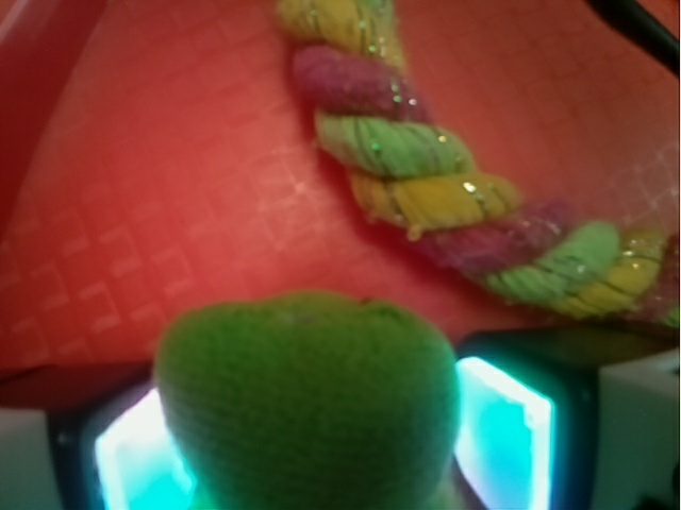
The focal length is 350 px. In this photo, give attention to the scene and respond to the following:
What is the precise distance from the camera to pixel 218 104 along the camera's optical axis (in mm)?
65

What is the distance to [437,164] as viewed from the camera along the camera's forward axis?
0.056m

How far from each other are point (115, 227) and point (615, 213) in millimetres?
97

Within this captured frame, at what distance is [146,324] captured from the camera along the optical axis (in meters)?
0.063

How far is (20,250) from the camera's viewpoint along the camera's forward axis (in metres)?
0.063

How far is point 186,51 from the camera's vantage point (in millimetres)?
66

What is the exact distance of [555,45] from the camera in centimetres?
6.7

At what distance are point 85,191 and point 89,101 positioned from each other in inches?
0.71

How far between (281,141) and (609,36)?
0.074m

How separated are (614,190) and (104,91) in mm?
102

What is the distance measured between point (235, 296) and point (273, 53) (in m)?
0.047

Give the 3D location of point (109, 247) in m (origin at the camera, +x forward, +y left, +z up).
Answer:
(0.064, 0.040, 0.002)

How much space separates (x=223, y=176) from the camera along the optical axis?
0.212ft

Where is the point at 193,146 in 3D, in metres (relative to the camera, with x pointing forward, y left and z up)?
(0.065, 0.024, 0.021)

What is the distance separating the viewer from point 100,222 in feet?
0.210

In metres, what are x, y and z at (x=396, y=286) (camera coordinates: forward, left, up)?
(0.064, -0.013, -0.005)

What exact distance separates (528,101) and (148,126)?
74 millimetres

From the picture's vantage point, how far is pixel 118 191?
64mm
